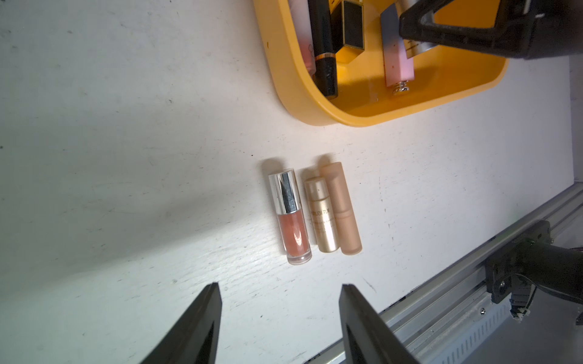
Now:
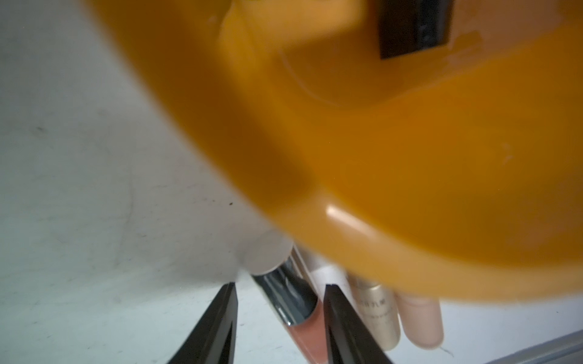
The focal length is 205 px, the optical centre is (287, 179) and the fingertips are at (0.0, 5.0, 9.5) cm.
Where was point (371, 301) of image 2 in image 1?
[320, 210]
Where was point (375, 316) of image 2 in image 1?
[322, 222]
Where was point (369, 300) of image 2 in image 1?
[319, 209]
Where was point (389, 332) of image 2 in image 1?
[331, 236]
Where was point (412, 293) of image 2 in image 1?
[341, 208]
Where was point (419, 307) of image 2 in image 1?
[345, 218]
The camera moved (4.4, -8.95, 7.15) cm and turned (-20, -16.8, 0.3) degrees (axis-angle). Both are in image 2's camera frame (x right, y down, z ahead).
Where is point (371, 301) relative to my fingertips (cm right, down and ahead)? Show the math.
In image 1: (320, 210)
Lens distortion: small
With the camera's turn undone = (320, 210) rotated by (20, 16.8, -0.3) degrees = (388, 136)
Disparity in y = 136 − 301 = -165 px
Pixels from centre = 136 − 179 = -43 px
Depth = (focal length × move down − pixels from centre × move ahead) / disparity = (205 × (-8.95) − (-43) × 7.15) / (-165) = (-1834.75 − (-307.45)) / (-165) = -1527.3 / (-165) = 9.3 cm
Right of the camera ≈ 3.8 cm
Down from the camera ≈ 5.1 cm
Offset = (right, down, depth) − fingertips = (3.8, 5.1, 9.3) − (0.0, 5.0, 9.5) = (3.8, 0.1, -0.2) cm
Between the fingers? maybe
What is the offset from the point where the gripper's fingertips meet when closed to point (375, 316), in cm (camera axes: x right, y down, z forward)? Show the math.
In image 1: (322, 222)
Lens distortion: small
With the camera's turn undone = (322, 222) rotated by (20, 16.8, -0.3) degrees = (389, 149)
Disparity in y = 149 − 316 = -167 px
Pixels from centre = 149 − 179 = -30 px
Depth = (focal length × move down − pixels from centre × move ahead) / disparity = (205 × (-8.95) − (-30) × 7.15) / (-167) = (-1834.75 − (-214.5)) / (-167) = -1620.25 / (-167) = 9.7 cm
Right of the camera ≈ 4.2 cm
Down from the camera ≈ 6.1 cm
Offset = (right, down, depth) − fingertips = (4.2, 6.1, 9.7) − (0.0, 5.0, 9.5) = (4.2, 1.1, 0.2) cm
Between the fingers? maybe
